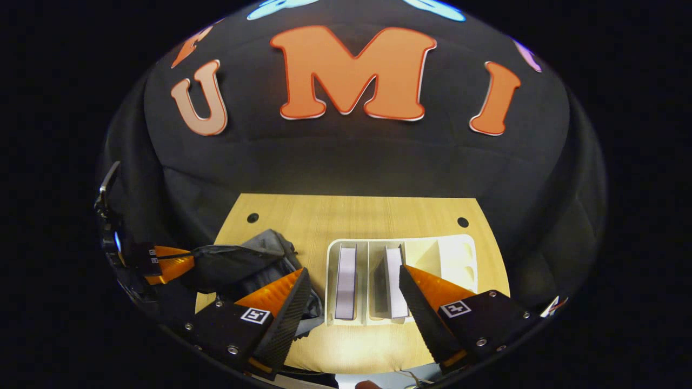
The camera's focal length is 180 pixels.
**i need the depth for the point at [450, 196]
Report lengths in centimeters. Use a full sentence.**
The z-distance from the camera to the point at [450, 196] is 65.9 cm.

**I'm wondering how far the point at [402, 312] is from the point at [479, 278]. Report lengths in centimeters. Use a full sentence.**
The distance separating the point at [479, 278] and the point at [402, 312] is roughly 43.1 cm.

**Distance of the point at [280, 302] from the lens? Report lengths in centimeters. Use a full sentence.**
The point at [280, 302] lies at roughly 8.6 cm from the camera.

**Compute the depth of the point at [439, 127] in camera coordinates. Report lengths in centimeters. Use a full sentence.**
The point at [439, 127] has a depth from the camera of 39.3 cm.

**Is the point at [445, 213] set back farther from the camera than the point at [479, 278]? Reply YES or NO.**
YES

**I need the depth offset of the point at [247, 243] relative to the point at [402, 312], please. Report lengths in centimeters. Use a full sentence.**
Relative to the point at [402, 312], the point at [247, 243] is further back by 30.2 cm.

